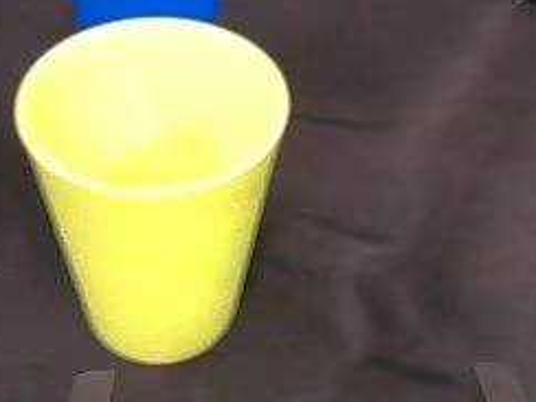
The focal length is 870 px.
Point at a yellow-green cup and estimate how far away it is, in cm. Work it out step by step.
Position in the image: (150, 119)
Endpoints: (120, 22), (231, 320)
Apparent size = sqrt((231 - 120)^2 + (320 - 22)^2) = 318 px
True size: about 9.0 cm
Depth = focal length * true size / apparent size = 870 * 9.0 / 318 = 24.6 cm
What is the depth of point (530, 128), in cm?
33.0
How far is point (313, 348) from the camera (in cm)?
25.5
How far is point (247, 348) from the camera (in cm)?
25.4
